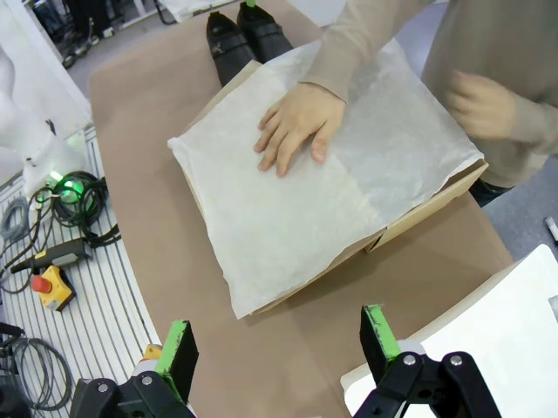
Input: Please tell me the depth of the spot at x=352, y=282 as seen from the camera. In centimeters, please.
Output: It's 44.9 cm away.
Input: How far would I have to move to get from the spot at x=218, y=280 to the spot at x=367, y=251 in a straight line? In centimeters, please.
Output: Around 23.7 cm, point to point.
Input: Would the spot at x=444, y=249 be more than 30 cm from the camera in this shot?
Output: Yes
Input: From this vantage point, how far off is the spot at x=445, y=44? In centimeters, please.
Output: Around 45.1 cm.
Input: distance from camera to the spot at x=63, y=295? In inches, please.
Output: The spot at x=63, y=295 sits about 22.6 in away.
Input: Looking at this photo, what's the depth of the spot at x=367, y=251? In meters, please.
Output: 0.453 m, roughly.
